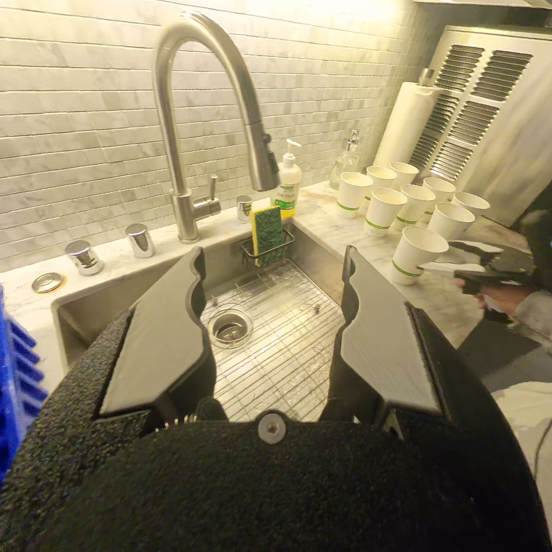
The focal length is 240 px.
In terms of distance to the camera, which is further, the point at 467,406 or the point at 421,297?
the point at 421,297

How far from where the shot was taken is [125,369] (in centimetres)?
6.9

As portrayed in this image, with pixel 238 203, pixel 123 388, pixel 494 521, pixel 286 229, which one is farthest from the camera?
pixel 286 229

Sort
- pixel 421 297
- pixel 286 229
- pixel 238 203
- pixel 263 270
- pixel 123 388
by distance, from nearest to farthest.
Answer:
pixel 123 388 → pixel 421 297 → pixel 238 203 → pixel 286 229 → pixel 263 270

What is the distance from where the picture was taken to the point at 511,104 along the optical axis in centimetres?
66.0

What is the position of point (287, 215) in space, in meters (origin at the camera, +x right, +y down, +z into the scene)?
(0.035, -0.176, 0.692)

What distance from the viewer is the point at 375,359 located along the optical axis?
0.071 meters

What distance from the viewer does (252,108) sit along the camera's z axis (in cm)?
30.5

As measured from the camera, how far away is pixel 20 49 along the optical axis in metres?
0.328

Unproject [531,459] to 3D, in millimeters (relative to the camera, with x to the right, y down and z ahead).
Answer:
(179, 127, 169)

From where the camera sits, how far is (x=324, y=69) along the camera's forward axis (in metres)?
0.610

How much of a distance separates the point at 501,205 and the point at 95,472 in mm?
1075

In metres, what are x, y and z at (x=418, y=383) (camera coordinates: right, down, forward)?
(0.038, 0.029, 0.065)

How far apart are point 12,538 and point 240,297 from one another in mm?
666

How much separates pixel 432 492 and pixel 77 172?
0.607 metres

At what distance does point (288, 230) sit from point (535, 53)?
29.95 inches

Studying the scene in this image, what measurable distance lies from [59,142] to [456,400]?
0.591 metres

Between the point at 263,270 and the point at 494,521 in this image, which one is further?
the point at 263,270

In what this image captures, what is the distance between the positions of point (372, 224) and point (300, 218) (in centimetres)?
19.9

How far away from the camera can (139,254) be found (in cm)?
52.8

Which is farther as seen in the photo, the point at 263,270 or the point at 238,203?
the point at 263,270

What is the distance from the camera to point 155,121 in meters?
0.469

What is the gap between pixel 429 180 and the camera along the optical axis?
72.8 cm
